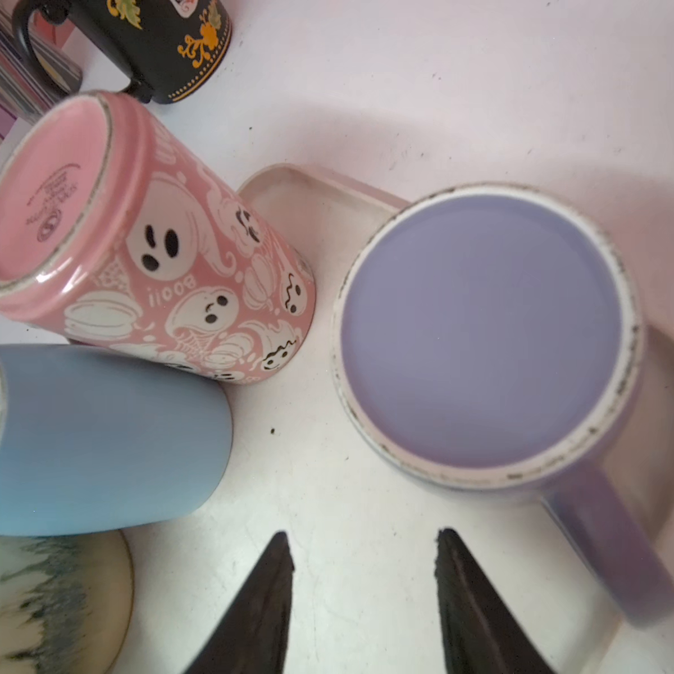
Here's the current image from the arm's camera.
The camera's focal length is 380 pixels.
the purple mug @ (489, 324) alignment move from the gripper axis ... 3.4 cm to the right, 4.8 cm up
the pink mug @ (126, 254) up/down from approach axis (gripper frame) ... 5.5 cm up
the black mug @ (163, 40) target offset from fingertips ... 14.7 cm to the left, 14.8 cm up, 30.1 cm forward
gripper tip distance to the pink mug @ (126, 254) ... 10.8 cm
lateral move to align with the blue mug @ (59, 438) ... 10.7 cm to the left
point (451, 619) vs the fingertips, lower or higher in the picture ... lower
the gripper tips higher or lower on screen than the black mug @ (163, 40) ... lower
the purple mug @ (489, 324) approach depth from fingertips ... 2.3 cm
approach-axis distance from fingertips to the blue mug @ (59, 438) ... 4.7 cm
